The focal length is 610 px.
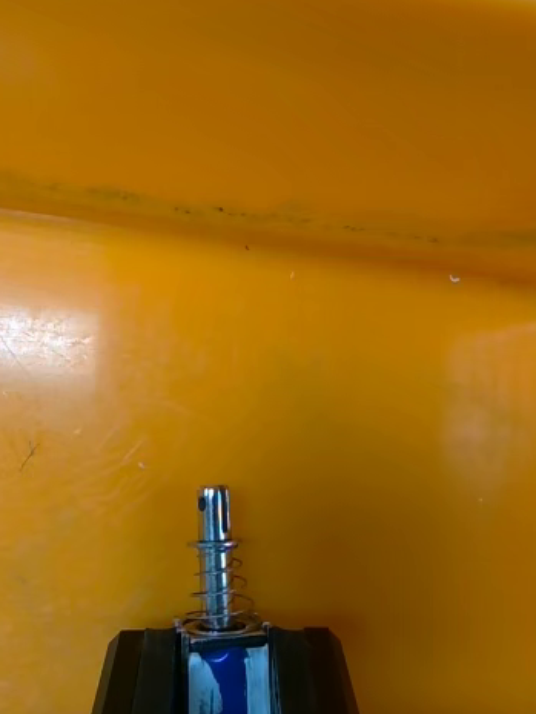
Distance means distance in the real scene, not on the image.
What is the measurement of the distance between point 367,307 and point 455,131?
0.155ft

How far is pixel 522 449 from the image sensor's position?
12.5 cm

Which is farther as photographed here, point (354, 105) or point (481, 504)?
point (481, 504)

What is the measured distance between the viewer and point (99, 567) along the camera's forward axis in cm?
10.7

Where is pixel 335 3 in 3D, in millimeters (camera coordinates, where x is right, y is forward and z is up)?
(7, 61, 36)

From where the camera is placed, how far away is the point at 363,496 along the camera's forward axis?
11.8cm

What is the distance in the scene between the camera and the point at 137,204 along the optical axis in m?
0.11

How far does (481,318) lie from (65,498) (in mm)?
90

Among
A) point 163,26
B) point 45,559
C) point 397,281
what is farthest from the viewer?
point 397,281

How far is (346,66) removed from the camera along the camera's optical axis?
71mm

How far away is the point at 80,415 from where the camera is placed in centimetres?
11.0

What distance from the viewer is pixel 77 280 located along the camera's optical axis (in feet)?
0.37

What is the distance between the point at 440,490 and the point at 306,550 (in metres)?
0.03

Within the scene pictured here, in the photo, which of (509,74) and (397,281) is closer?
(509,74)

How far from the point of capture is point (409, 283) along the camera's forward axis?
0.13 meters

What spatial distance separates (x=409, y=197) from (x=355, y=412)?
4.2 cm

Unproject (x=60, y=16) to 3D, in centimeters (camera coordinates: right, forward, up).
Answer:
(-2.3, 6.5, 3.8)

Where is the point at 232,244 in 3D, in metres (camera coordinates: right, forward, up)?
(-0.007, 0.119, 0.022)

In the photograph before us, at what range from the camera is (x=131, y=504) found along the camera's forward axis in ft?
0.36

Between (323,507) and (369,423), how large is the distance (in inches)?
0.74

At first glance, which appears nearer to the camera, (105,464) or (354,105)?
(354,105)

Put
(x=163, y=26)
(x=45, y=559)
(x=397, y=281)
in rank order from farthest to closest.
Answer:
(x=397, y=281) → (x=45, y=559) → (x=163, y=26)

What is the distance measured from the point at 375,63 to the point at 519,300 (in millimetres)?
75
